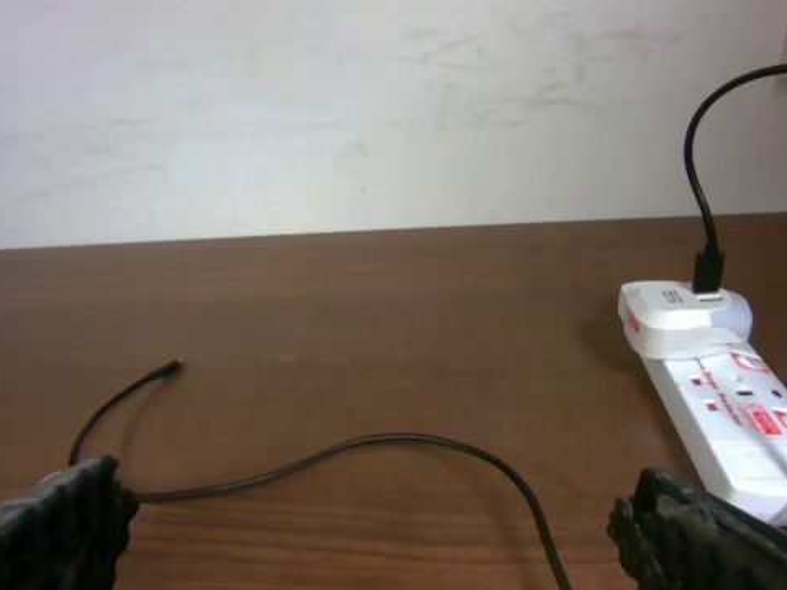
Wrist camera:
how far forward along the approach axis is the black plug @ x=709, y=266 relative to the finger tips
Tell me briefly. Estimated 9.7 inches.
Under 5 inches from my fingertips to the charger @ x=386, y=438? no
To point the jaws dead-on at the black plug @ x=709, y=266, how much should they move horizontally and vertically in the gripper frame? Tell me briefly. Move 8.3 inches right and 2.1 inches down.
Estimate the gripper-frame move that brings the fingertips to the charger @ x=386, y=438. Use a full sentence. The gripper should go 0.1 inches right, 6.0 inches down and 7.7 inches forward.
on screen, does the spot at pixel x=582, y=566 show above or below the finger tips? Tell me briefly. The spot at pixel x=582, y=566 appears below the finger tips in the picture.
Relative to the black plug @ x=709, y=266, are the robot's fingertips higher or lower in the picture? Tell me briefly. The robot's fingertips are lower in the picture.
